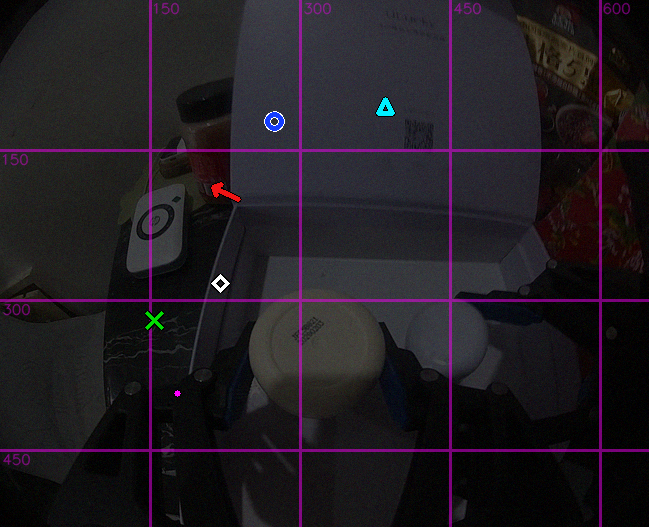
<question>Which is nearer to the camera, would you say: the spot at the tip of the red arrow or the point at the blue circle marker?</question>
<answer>the point at the blue circle marker</answer>
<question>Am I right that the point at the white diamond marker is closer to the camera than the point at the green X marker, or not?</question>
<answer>yes</answer>
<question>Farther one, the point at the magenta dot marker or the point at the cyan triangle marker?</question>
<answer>the point at the cyan triangle marker</answer>
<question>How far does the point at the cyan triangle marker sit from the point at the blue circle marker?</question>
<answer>around 6.5 cm</answer>
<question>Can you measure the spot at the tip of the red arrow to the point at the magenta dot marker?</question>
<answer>around 18.2 cm</answer>
